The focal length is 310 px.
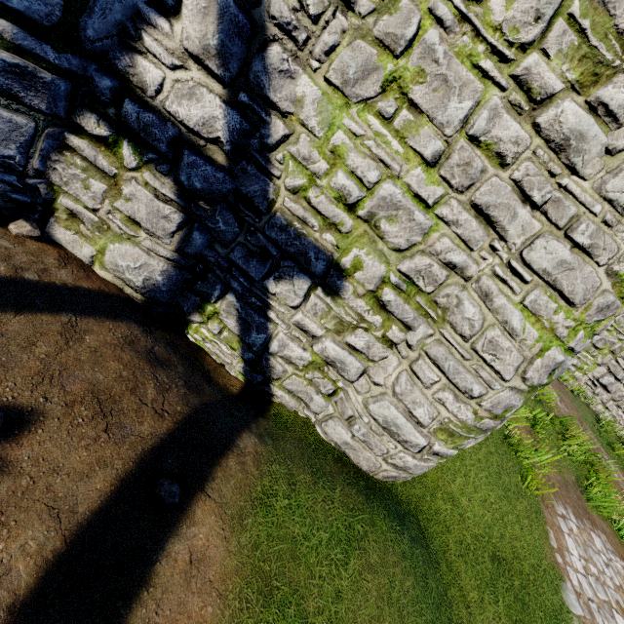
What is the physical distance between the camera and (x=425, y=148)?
2.84 m

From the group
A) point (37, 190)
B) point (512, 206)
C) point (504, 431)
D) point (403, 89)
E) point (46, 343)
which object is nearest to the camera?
point (46, 343)

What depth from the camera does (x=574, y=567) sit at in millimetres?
5082

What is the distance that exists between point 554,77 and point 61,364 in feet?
15.1

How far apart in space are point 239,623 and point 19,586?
128cm

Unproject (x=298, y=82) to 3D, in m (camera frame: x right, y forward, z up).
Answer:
(-0.12, 2.83, 2.08)

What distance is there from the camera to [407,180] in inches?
117

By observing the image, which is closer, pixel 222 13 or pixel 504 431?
pixel 222 13

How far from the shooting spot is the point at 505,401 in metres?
3.34

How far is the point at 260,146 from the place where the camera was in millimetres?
3062

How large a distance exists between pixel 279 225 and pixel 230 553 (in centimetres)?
286

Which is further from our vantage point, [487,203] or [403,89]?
[487,203]

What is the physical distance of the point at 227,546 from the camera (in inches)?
90.4

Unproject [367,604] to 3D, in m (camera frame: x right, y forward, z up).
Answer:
(0.47, 2.65, -2.48)

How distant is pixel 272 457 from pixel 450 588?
279cm

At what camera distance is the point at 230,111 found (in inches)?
112

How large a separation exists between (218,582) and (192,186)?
3286mm

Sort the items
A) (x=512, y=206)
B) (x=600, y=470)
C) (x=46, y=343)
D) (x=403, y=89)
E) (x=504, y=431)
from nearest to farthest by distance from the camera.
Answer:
(x=46, y=343) → (x=403, y=89) → (x=512, y=206) → (x=504, y=431) → (x=600, y=470)

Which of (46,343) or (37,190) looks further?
(37,190)

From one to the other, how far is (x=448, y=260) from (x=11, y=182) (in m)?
4.36

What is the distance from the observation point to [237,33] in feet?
8.52

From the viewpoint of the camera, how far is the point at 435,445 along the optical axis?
12.1ft

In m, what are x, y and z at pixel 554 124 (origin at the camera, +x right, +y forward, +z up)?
(2.08, 2.68, 1.61)
